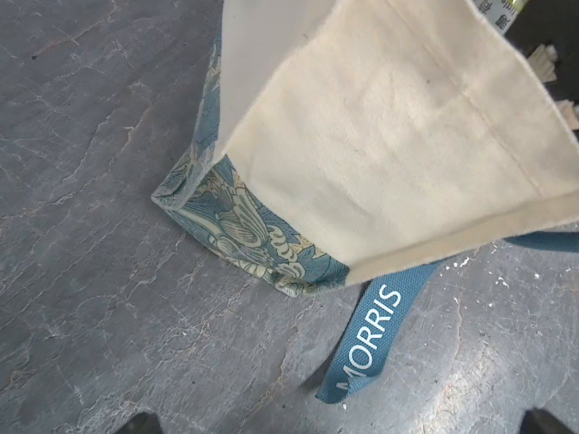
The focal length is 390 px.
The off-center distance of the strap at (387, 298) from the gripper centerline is 0.04 metres right.
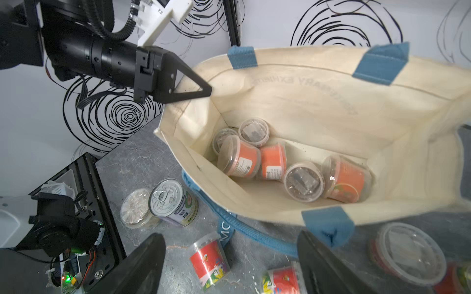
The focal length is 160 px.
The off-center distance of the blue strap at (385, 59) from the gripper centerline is 0.16 metres right.
